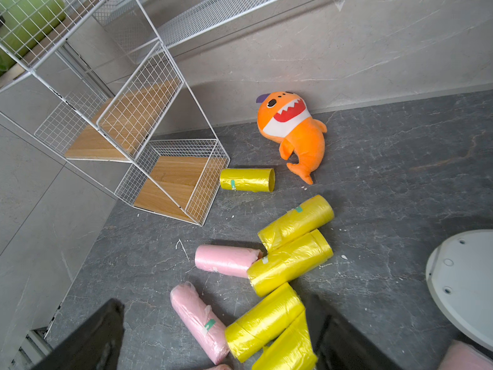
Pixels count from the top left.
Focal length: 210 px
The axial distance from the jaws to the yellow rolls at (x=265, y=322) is 5.7 inches.
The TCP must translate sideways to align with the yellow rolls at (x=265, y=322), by 2.8 inches to the right.
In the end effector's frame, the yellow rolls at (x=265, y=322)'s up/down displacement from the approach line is 9.2 inches down.
